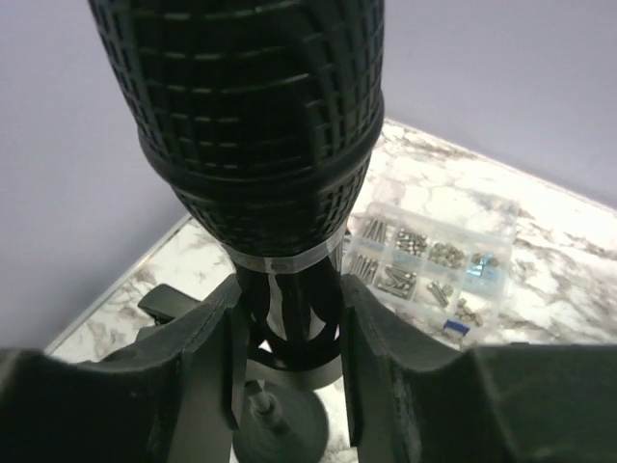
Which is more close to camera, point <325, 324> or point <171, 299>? Point <325, 324>.
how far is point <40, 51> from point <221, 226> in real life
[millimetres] 421 mm.
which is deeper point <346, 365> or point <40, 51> Point <40, 51>.
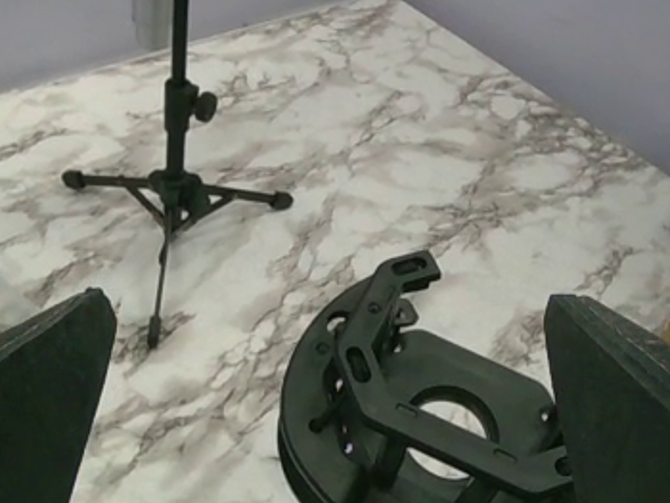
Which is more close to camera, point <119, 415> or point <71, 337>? Point <71, 337>.
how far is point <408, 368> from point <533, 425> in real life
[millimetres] 47 mm.
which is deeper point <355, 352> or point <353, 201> Point <353, 201>.
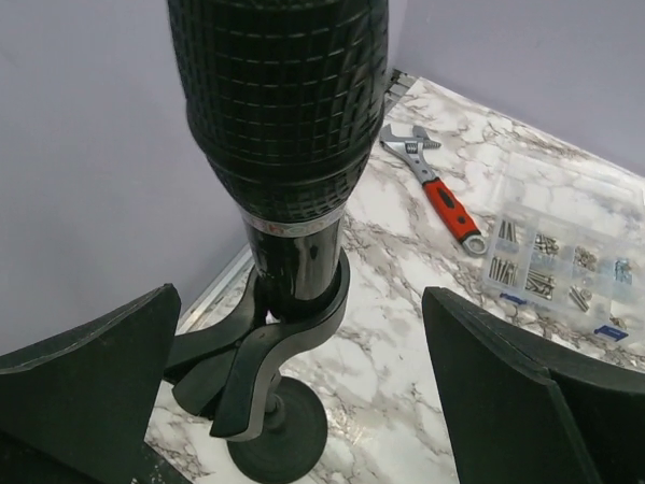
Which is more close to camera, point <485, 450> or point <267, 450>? Point <485, 450>.
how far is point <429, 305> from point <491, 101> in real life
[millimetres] 692 mm.
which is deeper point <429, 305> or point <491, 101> Point <491, 101>.
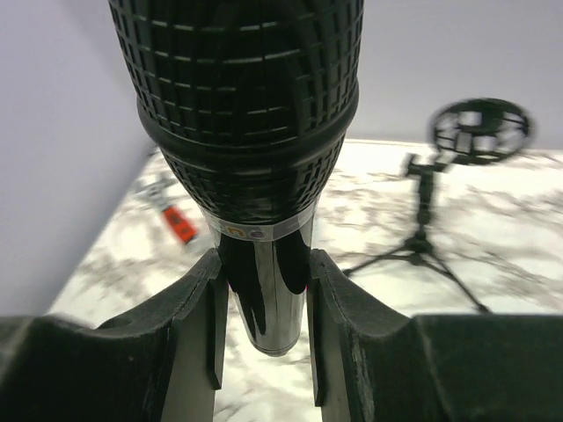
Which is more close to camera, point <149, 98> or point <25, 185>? Point <149, 98>.
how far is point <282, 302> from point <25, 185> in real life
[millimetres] 632 mm.
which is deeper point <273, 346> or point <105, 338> Point <273, 346>.
